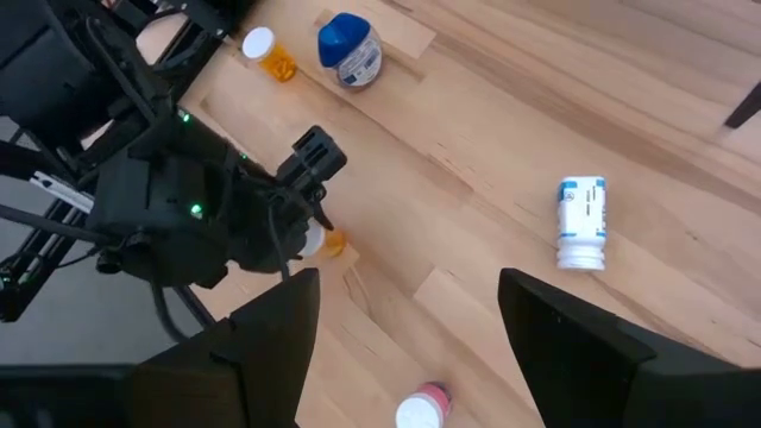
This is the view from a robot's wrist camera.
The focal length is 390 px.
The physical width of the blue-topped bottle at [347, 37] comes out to 3.5 inches.
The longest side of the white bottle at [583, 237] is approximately 3.2 inches.
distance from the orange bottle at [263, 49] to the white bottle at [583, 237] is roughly 16.8 inches
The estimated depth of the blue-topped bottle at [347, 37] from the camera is 16.6 inches.
